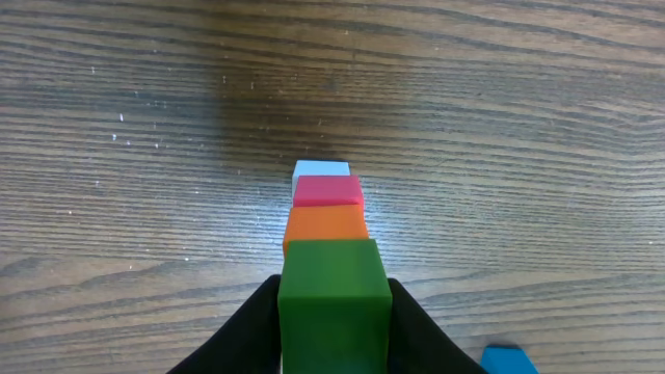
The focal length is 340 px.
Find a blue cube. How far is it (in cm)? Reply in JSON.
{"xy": [509, 359], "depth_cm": 20.7}
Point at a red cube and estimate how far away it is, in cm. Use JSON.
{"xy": [329, 189], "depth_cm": 12.4}
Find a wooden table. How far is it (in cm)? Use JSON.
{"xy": [126, 125], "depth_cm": 16.5}
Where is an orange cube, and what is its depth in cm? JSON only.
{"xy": [324, 222], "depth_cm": 10.6}
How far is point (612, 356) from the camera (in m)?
0.219
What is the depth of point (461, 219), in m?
0.184
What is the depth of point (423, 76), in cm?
15.9
